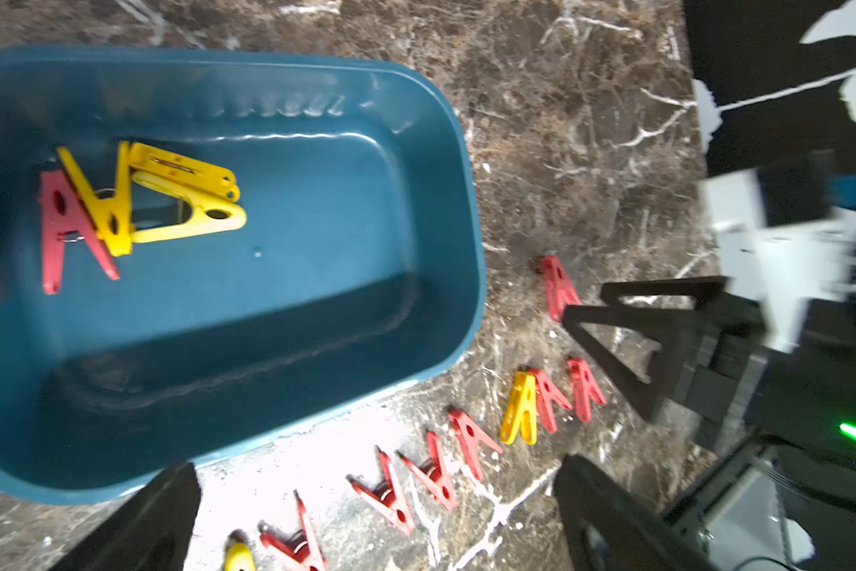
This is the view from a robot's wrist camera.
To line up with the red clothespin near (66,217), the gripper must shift left.
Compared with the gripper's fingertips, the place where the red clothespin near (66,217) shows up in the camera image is higher.
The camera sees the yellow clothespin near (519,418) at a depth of 308 mm.
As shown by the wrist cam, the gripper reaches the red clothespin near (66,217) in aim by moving up.
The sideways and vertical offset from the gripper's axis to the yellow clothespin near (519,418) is 122 mm to the right and 158 mm down.
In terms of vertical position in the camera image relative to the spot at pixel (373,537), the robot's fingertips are further up.
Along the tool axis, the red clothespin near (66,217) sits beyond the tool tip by 110 mm.
